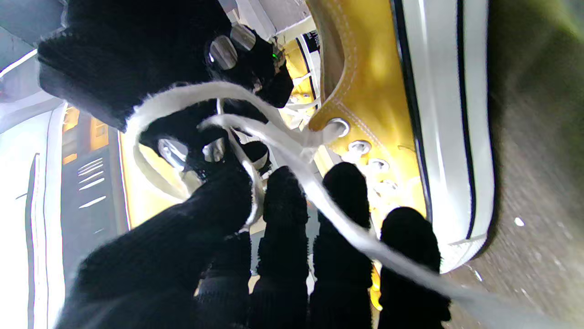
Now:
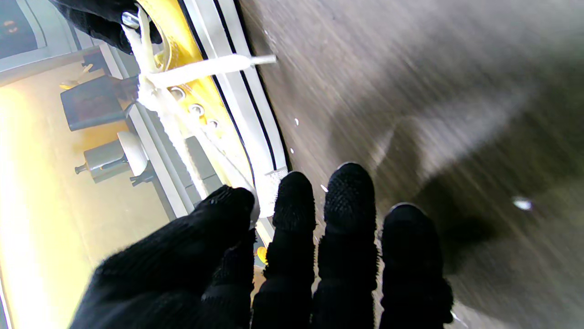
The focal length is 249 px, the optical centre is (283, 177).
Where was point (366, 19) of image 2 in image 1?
out of view
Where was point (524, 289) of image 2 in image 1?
out of view
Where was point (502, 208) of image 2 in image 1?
out of view
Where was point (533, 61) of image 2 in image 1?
out of view
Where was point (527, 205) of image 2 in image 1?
out of view
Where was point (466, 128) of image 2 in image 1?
out of view
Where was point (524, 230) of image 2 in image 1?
out of view
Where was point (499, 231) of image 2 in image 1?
out of view
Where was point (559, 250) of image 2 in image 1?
out of view
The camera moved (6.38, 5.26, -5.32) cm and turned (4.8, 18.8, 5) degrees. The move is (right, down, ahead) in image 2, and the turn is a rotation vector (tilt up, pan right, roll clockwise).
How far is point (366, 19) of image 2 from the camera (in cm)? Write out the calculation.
Same point in image 1: out of view, so can't triangulate
Estimated depth ≈ 8.5 cm
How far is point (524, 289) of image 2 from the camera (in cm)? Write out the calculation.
Same point in image 1: out of view, so can't triangulate
Estimated depth ≈ 7.9 cm
